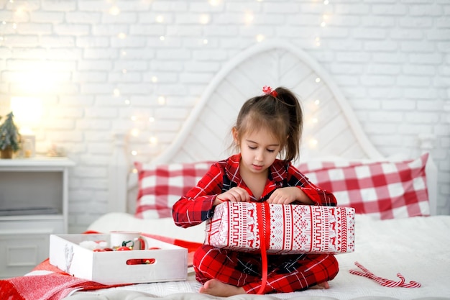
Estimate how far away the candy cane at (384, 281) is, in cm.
163.6
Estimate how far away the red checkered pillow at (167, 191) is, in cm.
293.9
